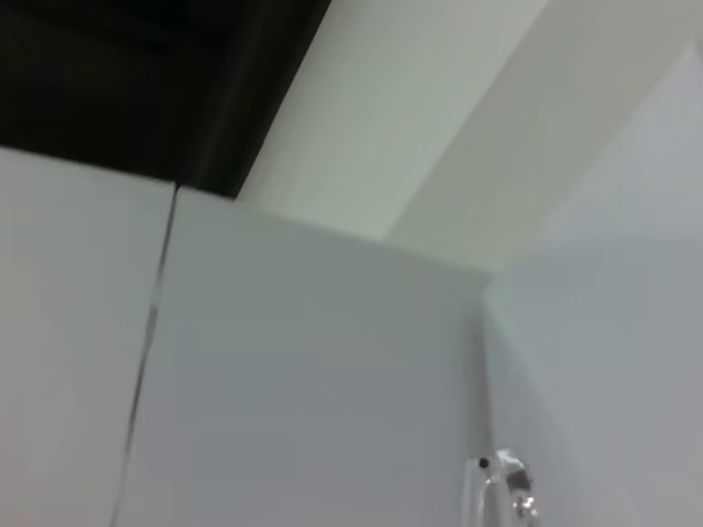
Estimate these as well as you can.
[request] Depth reading at pixel 267,400?
[a] 1015mm
[b] 490mm
[c] 236mm
[d] 114mm
[reply] [a]
[request] Pixel 390,396 closer than pixel 38,40?
[a] No
[b] Yes
[reply] [b]
[request] depth of pixel 176,151
[a] 7687mm
[b] 4195mm
[c] 14086mm
[d] 25811mm
[reply] [b]
[request] Compute the norm of the vector from pixel 176,151 to pixel 267,400.
[a] 2249mm
[b] 4865mm
[c] 3307mm
[reply] [c]
[request] does pixel 243,513 sit closer to the lens than pixel 230,41 does
[a] Yes
[b] No
[reply] [a]
